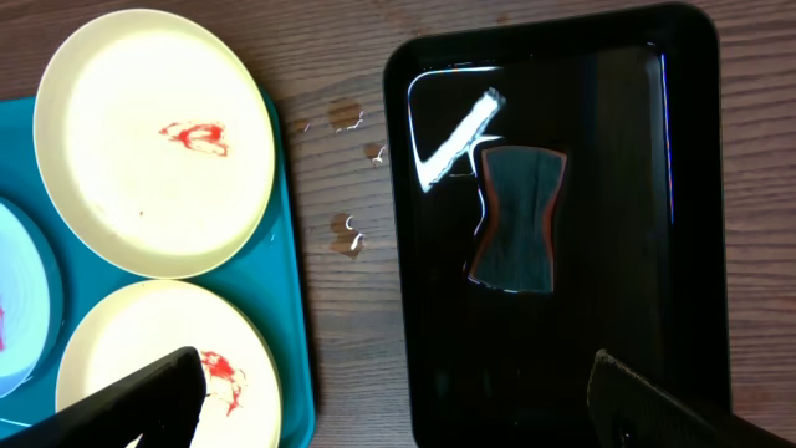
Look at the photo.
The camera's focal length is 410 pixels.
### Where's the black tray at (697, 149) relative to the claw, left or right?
right

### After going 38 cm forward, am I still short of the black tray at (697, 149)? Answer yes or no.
no

